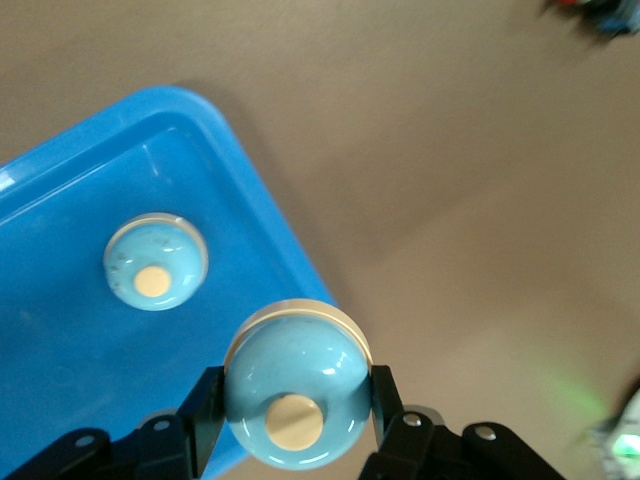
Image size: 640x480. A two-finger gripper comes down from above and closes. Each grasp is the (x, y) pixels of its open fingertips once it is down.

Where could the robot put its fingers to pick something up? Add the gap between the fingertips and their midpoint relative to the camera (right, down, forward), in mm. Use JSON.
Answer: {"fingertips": [[89, 239], [221, 273]], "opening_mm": 86, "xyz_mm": [-110, 11, 260]}

